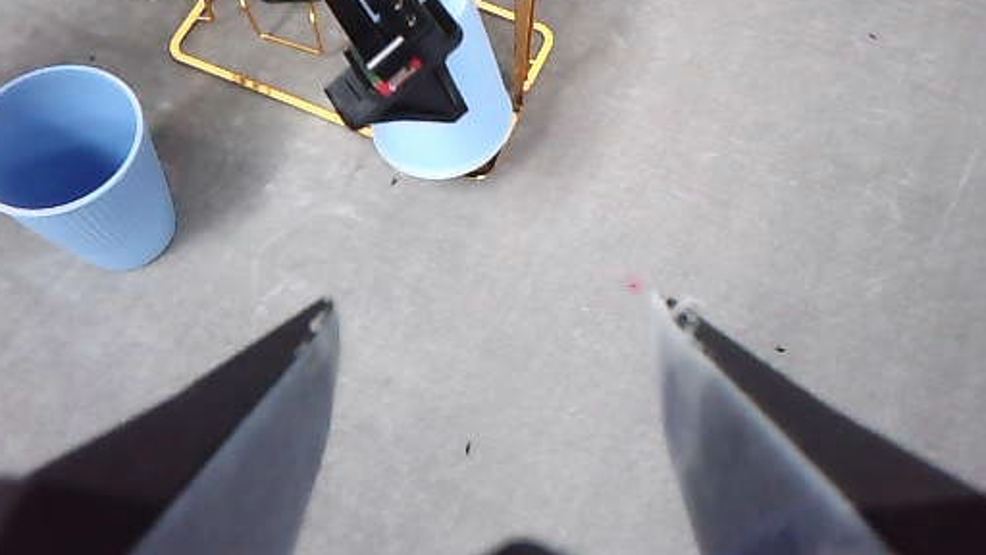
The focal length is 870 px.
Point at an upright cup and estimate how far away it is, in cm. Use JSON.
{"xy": [64, 162], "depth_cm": 48.0}
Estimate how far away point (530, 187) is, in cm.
53.4
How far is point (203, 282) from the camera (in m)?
0.495
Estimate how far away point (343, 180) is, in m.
0.530
